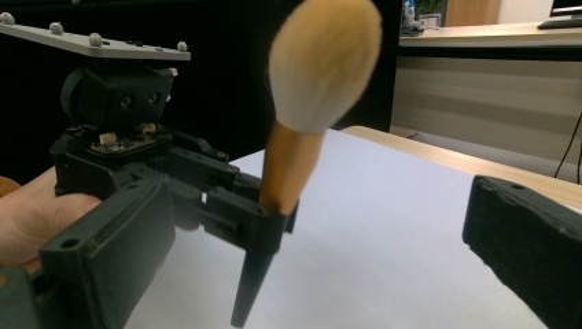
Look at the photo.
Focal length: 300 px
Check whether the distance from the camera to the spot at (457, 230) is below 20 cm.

no

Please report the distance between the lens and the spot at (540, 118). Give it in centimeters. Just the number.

120.6

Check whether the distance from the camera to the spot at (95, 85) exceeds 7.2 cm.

yes

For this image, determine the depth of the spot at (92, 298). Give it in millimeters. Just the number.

56

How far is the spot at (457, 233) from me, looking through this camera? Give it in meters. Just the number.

0.317

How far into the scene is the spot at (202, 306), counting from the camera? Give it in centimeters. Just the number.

27.0

